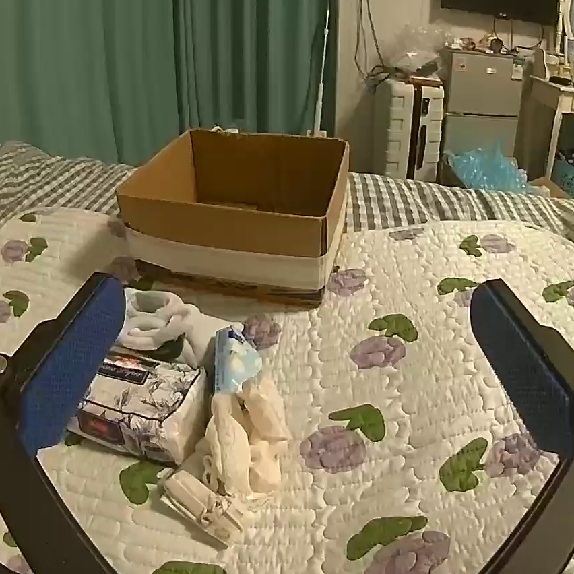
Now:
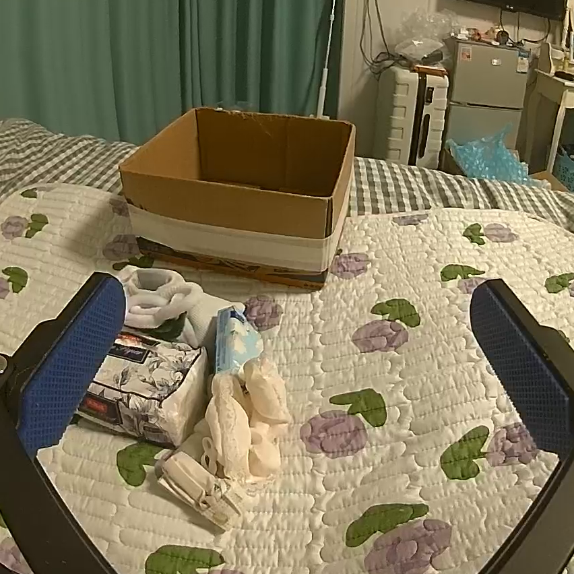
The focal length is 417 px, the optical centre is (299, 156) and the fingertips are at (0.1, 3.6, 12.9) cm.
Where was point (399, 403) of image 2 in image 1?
[397, 418]
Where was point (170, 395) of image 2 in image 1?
[170, 415]
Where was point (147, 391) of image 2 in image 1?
[148, 411]
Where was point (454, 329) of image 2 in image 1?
[451, 343]
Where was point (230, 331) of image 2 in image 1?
[228, 351]
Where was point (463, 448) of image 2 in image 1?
[462, 460]
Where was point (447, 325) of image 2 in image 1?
[444, 338]
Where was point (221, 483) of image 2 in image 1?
[222, 500]
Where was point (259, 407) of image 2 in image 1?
[258, 425]
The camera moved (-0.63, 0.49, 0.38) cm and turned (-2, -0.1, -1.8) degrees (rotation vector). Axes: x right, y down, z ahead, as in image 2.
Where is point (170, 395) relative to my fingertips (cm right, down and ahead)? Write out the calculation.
Match in image 1: (170, 415)
Lens distortion: too large to triangulate
Estimated depth: about 23.2 cm
Right of the camera: about -8.5 cm
Down from the camera: about 15.8 cm
From the fingertips = (right, down, depth) - fingertips = (-8.5, 15.8, 23.2) - (0.1, 3.6, 12.9) = (-8.6, 12.2, 10.3) cm
If I closed now, would that point be between the fingertips? no
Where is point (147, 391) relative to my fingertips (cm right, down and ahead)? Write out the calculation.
Match in image 1: (148, 411)
Lens distortion: too large to triangulate
Estimated depth: about 23.0 cm
Right of the camera: about -10.0 cm
Down from the camera: about 15.5 cm
From the fingertips = (right, down, depth) - fingertips = (-10.0, 15.5, 23.0) - (0.1, 3.6, 12.9) = (-10.1, 11.9, 10.1) cm
If I closed now, would that point be between the fingertips? no
